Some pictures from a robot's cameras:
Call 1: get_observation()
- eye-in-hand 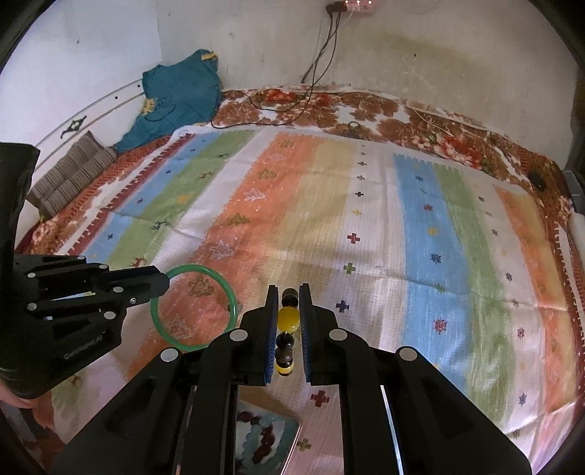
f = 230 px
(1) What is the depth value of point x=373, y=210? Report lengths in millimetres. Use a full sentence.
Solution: Point x=373, y=210 lies at roughly 372 millimeters from the camera.
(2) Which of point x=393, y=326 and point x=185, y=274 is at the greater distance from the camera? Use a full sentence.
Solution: Looking at point x=393, y=326 and point x=185, y=274, the one further back is point x=185, y=274.
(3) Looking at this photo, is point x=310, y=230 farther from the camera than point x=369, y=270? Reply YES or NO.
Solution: YES.
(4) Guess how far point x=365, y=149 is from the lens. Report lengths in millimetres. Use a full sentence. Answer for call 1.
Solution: Point x=365, y=149 appears at a camera distance of 526 millimeters.
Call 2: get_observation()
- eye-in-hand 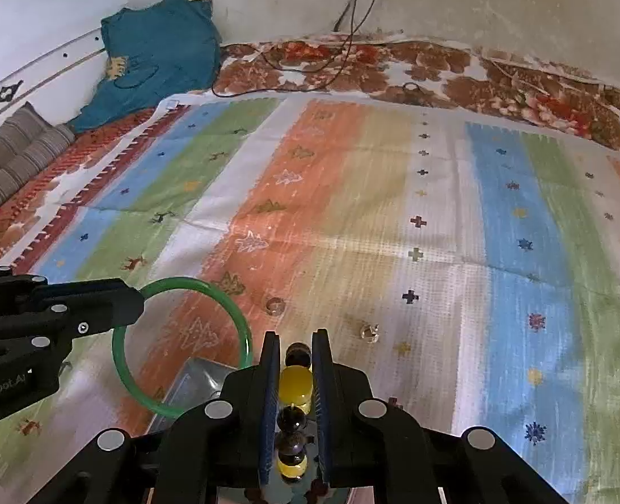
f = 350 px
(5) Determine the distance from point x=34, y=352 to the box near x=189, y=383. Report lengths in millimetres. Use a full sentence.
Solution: The 3D distance between point x=34, y=352 and the box near x=189, y=383 comes to 169 millimeters.
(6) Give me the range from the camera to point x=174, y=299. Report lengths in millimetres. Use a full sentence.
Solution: The estimated depth of point x=174, y=299 from the camera is 355 millimeters.
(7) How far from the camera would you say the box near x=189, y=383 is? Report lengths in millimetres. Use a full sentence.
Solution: The estimated depth of the box near x=189, y=383 from the camera is 234 millimeters.
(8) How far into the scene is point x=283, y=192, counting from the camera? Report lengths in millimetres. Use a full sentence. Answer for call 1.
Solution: Point x=283, y=192 has a depth from the camera of 414 millimeters.
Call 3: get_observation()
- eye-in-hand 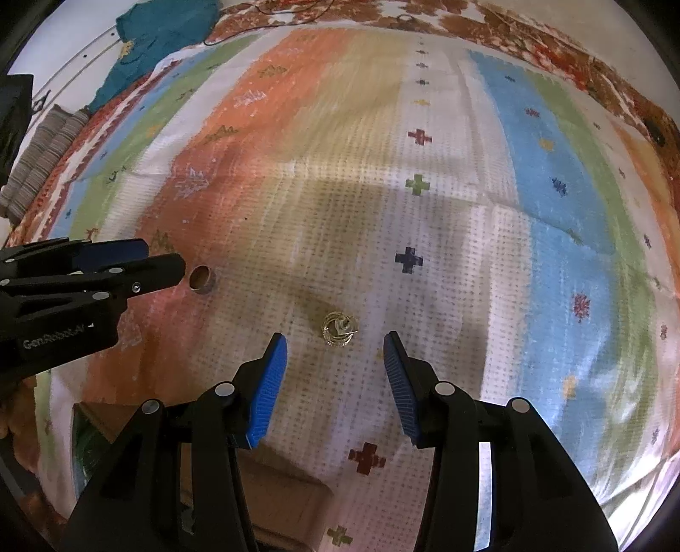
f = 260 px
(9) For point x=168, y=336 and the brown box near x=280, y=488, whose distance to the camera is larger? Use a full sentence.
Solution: Between point x=168, y=336 and the brown box near x=280, y=488, the object deeper in the scene is point x=168, y=336.
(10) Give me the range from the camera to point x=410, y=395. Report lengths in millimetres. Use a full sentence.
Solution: The camera is separated from point x=410, y=395 by 78 millimeters.
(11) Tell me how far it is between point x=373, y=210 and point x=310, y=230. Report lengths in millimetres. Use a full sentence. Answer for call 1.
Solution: From point x=373, y=210 to point x=310, y=230 it is 122 millimeters.
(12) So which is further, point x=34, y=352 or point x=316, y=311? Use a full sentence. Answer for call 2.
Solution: Of point x=34, y=352 and point x=316, y=311, the more distant from the viewpoint is point x=316, y=311.
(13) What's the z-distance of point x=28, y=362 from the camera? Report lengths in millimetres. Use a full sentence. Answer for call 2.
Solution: Point x=28, y=362 sits 75 millimeters from the camera.
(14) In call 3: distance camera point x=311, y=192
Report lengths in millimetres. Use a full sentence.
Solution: The picture puts point x=311, y=192 at a depth of 175 millimeters.
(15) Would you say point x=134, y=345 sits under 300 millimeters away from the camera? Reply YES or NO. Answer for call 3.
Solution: YES.
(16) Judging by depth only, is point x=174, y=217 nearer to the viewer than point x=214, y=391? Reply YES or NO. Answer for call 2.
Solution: NO.
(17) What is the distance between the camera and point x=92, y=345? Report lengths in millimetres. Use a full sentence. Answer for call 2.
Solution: Along the camera's viewing axis, point x=92, y=345 is 309 millimeters out.
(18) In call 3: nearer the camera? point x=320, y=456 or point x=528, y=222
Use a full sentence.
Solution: For point x=320, y=456 versus point x=528, y=222, closer to the camera is point x=320, y=456.
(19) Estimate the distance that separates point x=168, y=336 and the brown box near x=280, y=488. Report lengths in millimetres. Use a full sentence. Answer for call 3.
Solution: The vector from point x=168, y=336 to the brown box near x=280, y=488 has a length of 123 millimeters.
